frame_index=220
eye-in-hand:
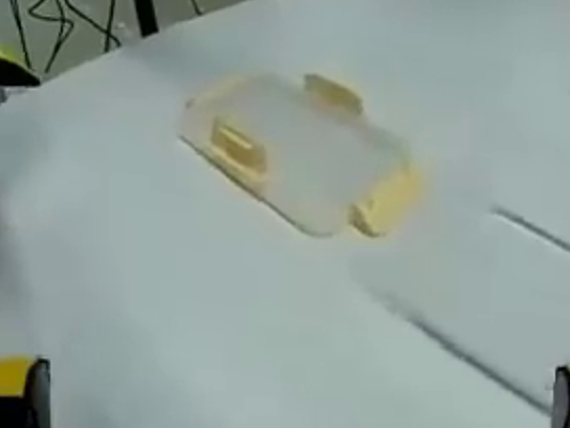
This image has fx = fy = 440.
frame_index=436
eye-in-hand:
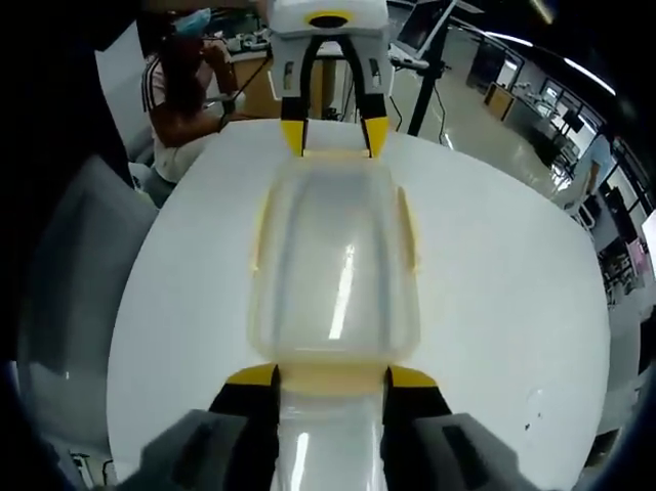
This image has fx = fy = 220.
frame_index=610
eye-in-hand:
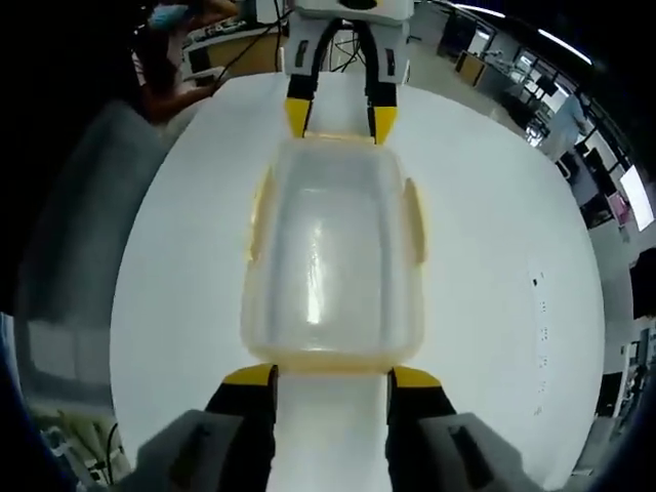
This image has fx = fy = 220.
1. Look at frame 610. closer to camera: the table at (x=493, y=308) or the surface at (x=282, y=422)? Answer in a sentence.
Of the two, the table at (x=493, y=308) and the surface at (x=282, y=422), the one nearest the camera is the surface at (x=282, y=422).
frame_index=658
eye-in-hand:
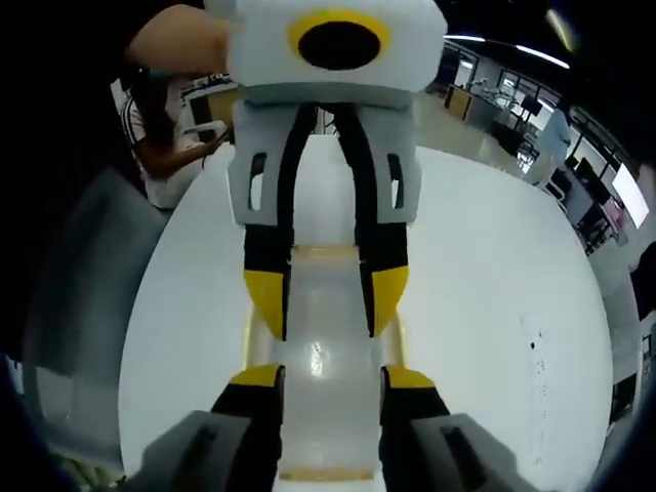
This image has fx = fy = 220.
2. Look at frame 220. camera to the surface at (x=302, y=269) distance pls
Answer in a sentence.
Looking through the camera, the surface at (x=302, y=269) is about 253 millimetres away.
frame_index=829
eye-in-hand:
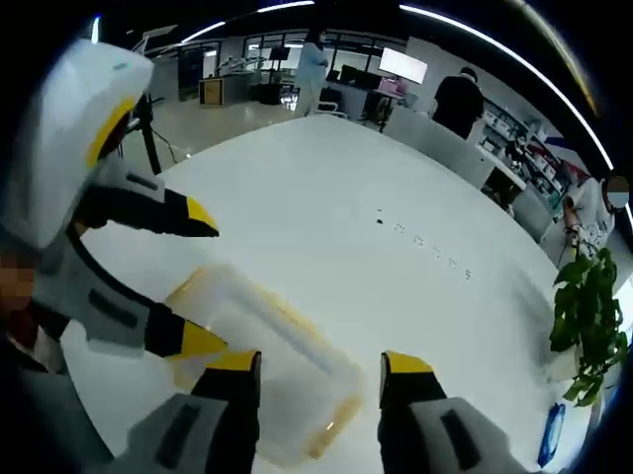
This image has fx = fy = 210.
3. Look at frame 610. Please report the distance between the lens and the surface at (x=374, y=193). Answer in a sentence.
The range from the camera to the surface at (x=374, y=193) is 231 millimetres.
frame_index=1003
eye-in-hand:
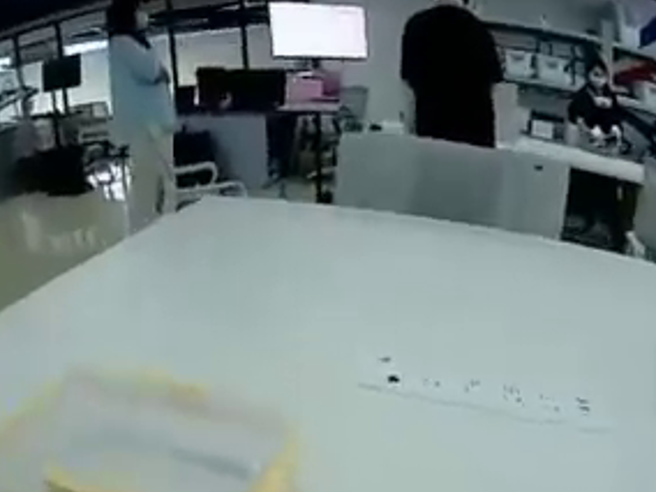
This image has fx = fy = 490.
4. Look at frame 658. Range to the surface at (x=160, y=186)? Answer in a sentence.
The camera is separated from the surface at (x=160, y=186) by 657 millimetres.
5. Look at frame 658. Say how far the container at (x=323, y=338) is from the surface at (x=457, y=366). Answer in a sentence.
The direct distance between the container at (x=323, y=338) and the surface at (x=457, y=366) works out to 160 millimetres.
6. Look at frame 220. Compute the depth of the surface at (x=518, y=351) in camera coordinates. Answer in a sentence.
The surface at (x=518, y=351) lies at roughly 201 millimetres from the camera.
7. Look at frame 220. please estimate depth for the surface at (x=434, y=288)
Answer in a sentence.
The camera sees the surface at (x=434, y=288) at a depth of 236 millimetres.
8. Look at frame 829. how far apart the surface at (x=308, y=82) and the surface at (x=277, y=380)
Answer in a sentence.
Going straight from the surface at (x=308, y=82) to the surface at (x=277, y=380) covers 2539 millimetres.
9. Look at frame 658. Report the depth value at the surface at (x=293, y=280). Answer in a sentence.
The surface at (x=293, y=280) sits 249 millimetres from the camera.
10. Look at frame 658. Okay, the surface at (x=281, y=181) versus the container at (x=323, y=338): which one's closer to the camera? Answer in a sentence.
Comparing the surface at (x=281, y=181) and the container at (x=323, y=338), the smaller distance from the camera belongs to the surface at (x=281, y=181).
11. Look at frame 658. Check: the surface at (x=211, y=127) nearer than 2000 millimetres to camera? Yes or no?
Yes
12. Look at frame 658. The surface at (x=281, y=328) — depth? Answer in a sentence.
Relative to the camera, the surface at (x=281, y=328) sits at a depth of 118 millimetres.
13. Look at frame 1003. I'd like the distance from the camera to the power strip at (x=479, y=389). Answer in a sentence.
The image puts the power strip at (x=479, y=389) at a depth of 462 millimetres.
